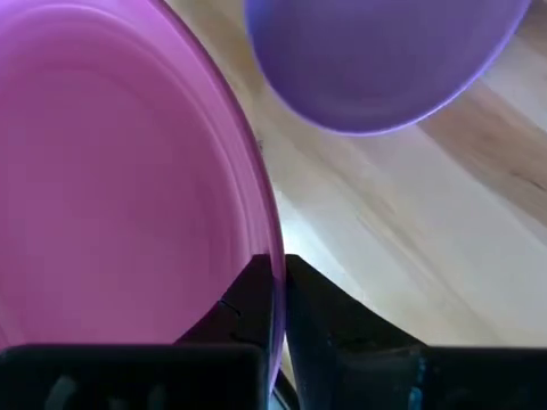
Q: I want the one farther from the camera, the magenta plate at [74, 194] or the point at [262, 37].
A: point at [262, 37]
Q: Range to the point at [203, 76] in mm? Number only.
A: 101
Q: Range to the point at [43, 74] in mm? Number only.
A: 135
